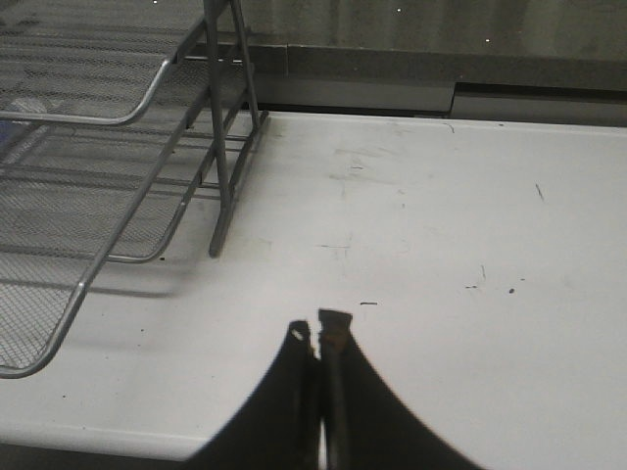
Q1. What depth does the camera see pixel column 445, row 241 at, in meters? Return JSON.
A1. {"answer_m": 0.481}

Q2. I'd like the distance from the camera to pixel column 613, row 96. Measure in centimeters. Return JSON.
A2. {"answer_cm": 62.4}

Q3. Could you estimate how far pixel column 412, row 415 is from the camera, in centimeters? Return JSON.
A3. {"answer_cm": 7.3}

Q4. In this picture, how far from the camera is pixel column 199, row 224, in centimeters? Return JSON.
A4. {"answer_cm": 49.9}

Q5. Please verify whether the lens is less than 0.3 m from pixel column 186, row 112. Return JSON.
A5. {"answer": false}

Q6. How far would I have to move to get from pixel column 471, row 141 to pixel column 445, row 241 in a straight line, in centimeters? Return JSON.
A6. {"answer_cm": 20.1}

